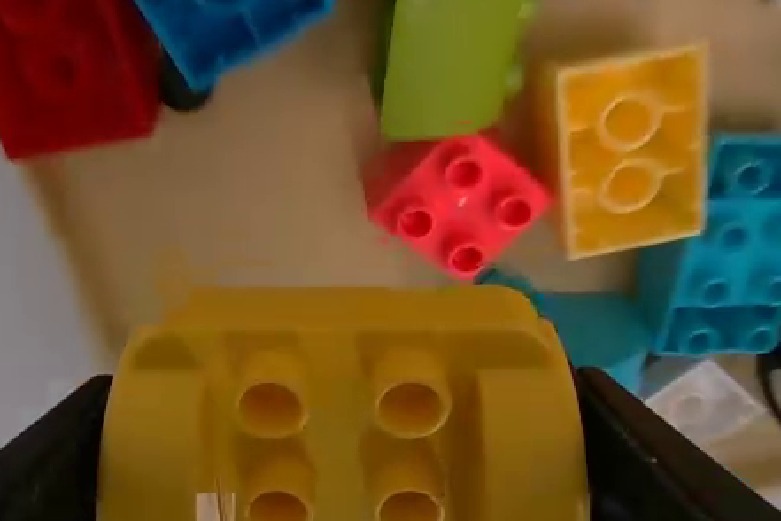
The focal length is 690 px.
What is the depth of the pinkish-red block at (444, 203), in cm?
16.1
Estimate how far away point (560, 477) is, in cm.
7.4
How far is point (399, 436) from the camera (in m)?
0.079
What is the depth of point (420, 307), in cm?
8.5
